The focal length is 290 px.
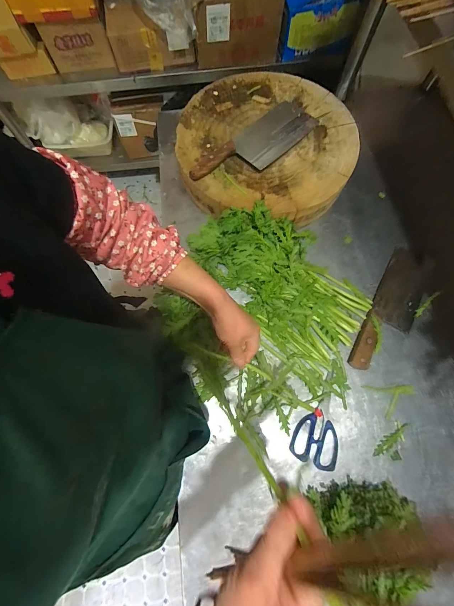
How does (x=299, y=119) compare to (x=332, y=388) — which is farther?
(x=299, y=119)

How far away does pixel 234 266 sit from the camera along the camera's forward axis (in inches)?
23.79

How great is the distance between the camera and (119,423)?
27.4cm

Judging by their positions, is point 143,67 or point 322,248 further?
point 143,67

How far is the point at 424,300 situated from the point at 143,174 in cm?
144.6

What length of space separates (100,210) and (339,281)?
481 millimetres

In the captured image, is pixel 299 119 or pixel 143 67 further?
pixel 143 67

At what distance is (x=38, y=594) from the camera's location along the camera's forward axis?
0.216 meters

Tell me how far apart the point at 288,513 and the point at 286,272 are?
42.2cm

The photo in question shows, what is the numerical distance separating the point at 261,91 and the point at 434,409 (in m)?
0.773

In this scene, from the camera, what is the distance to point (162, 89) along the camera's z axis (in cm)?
108.1

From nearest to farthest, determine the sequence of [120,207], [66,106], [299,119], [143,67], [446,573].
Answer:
[120,207] → [446,573] → [299,119] → [143,67] → [66,106]

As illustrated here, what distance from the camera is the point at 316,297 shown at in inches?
22.93

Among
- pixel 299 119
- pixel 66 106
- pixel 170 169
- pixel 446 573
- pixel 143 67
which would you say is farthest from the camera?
pixel 66 106

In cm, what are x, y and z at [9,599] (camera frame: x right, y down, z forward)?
(-13.2, 17.7, 19.4)

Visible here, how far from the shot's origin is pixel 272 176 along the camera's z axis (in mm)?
591

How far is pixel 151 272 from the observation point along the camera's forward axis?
399 millimetres

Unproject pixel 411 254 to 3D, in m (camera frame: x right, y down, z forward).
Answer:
(0.406, -0.112, 0.625)

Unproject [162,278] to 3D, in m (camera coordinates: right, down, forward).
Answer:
(-0.094, -0.040, 0.414)

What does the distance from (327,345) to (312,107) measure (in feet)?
1.788

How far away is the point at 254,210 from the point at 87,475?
0.481m

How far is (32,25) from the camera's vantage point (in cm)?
84.2

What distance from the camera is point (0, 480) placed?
18.2cm
